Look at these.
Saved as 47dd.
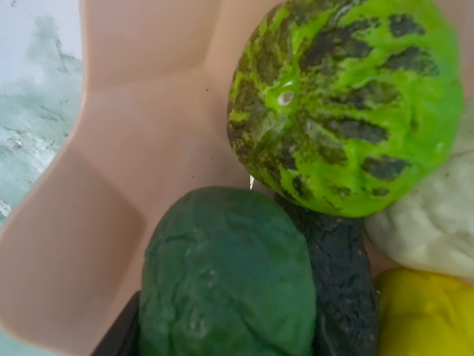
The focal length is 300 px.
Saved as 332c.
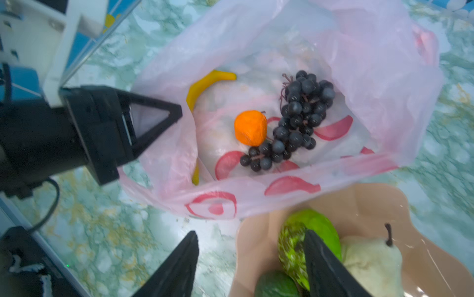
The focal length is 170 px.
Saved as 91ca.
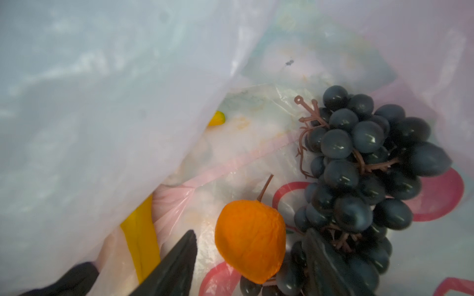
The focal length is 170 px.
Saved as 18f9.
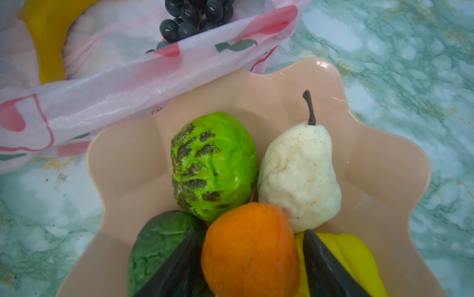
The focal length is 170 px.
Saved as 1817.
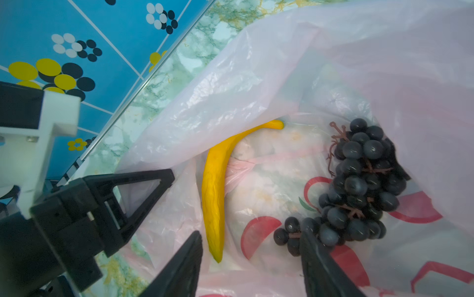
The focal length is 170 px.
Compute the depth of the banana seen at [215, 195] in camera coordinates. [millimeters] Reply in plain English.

Roughly 211 mm.

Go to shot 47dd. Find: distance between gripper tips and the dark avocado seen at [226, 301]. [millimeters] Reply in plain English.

The fingertips are 34 mm from the dark avocado seen at [226, 301].

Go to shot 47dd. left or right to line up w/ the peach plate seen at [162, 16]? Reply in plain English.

Left.

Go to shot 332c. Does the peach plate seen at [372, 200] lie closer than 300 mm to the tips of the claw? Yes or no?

yes

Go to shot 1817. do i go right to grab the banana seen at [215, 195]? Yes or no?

no

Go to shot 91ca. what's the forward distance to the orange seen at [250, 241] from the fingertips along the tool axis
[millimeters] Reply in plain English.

5 mm or so.

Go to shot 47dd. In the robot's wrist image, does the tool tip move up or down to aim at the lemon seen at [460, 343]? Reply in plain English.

Down, toward the lemon seen at [460, 343].

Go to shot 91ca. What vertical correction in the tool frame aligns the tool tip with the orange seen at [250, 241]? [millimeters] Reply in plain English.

Offset is 9 mm down.

